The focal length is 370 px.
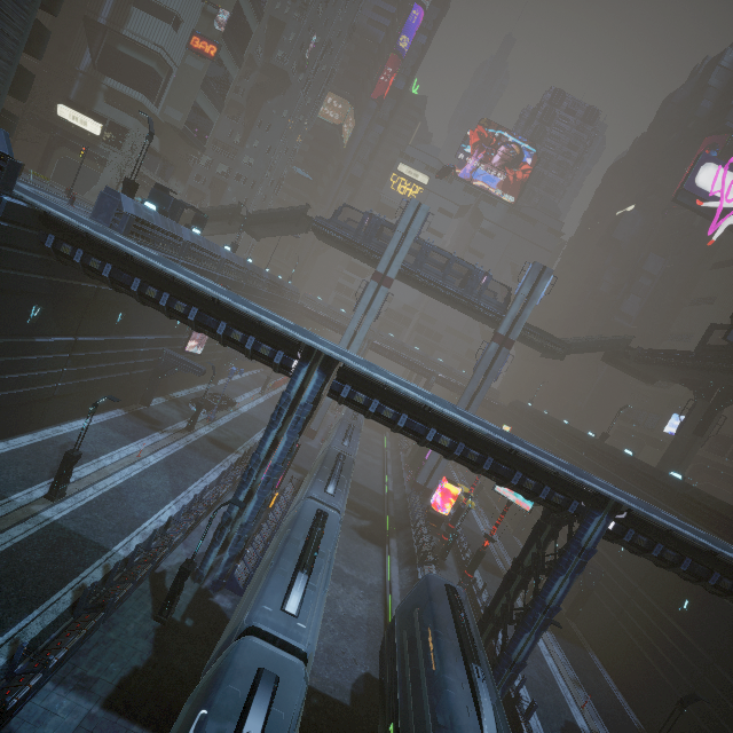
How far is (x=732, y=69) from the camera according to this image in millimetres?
72750

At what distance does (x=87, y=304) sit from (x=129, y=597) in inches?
587

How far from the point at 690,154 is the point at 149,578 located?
356ft

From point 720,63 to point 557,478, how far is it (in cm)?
10686

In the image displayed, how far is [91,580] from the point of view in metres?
14.4

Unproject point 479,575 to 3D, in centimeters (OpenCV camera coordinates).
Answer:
(907, 1681, 2947)

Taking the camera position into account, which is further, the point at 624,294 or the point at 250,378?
the point at 624,294

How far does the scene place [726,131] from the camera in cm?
6381

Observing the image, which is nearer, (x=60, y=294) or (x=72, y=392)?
(x=60, y=294)

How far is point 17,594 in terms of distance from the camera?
12.7 meters

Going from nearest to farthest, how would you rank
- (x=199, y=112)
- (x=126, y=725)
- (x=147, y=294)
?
(x=126, y=725)
(x=147, y=294)
(x=199, y=112)

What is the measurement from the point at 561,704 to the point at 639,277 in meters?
69.4

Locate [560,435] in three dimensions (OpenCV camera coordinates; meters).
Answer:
(23.70, 8.46, 44.75)

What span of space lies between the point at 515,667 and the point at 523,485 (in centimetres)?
829

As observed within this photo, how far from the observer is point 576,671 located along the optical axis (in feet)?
77.9

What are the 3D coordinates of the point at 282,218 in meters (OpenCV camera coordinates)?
(-9.04, -15.92, 39.34)

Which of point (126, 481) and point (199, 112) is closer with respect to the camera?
point (126, 481)

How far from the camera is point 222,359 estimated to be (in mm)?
40906

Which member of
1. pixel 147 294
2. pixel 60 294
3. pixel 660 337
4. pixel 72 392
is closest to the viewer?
pixel 147 294

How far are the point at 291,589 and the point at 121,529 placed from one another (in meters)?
10.7

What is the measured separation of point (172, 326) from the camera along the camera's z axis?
94.9ft

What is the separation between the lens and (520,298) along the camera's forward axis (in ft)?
123

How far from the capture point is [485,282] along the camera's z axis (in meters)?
38.5
